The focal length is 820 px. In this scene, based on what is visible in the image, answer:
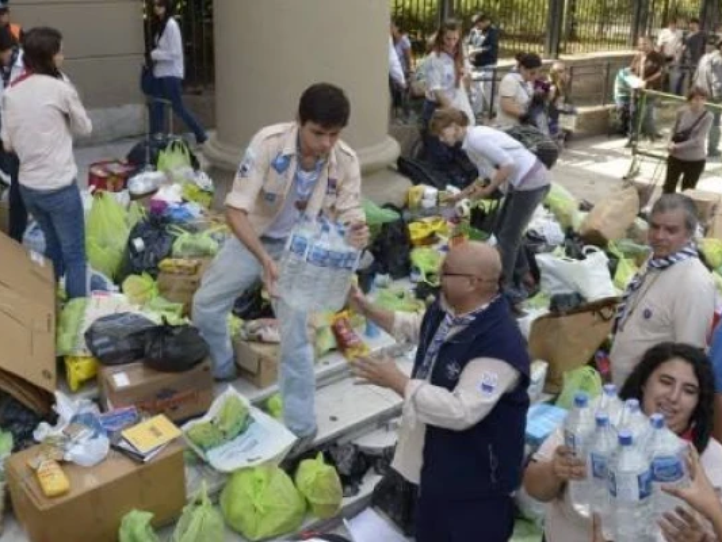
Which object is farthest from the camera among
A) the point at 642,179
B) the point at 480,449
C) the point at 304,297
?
the point at 642,179

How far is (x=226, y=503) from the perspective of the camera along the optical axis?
3764 millimetres

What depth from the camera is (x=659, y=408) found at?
2631 mm

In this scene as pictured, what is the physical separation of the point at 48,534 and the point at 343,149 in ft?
6.98

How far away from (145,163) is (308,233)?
443cm

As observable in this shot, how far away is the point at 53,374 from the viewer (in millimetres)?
4168

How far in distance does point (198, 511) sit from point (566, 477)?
1.69 metres

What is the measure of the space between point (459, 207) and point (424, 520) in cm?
421

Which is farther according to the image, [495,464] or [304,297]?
[304,297]

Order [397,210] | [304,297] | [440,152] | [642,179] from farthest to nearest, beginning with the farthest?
[642,179] → [440,152] → [397,210] → [304,297]

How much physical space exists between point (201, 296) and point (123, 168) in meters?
3.48

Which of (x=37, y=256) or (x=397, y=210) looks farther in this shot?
(x=397, y=210)

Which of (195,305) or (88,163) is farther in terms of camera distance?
(88,163)

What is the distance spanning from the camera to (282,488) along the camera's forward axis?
3738 millimetres

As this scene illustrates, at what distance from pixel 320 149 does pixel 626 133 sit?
1138 cm

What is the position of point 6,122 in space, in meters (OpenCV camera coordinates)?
(-2.02, -0.85, 4.62)

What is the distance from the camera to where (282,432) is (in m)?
4.00

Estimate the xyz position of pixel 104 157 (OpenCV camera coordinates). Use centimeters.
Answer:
(-282, -125, 895)

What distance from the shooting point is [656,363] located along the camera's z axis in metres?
2.72

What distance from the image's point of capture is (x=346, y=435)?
4.47m

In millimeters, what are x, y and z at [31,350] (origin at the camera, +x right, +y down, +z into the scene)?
(-1682, 405, 4147)

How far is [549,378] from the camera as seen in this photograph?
5.26 meters

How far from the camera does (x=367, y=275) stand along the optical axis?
6044 millimetres
